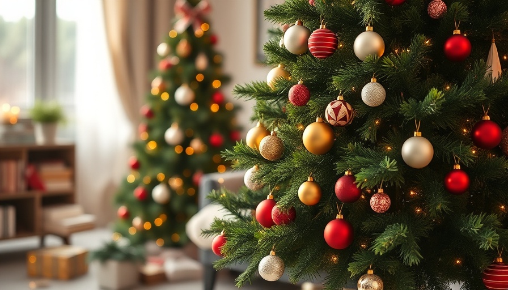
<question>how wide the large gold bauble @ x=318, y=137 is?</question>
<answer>7.2 centimeters</answer>
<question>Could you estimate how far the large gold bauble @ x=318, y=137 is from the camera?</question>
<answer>184.7 centimeters</answer>
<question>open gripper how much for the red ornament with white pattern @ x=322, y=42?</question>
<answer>6.5 centimeters</answer>
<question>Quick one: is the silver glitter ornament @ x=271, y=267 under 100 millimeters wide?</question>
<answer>yep</answer>
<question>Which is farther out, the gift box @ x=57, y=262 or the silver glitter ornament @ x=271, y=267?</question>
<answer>the gift box</answer>
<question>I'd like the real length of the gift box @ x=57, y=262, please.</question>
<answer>25.8 centimeters</answer>
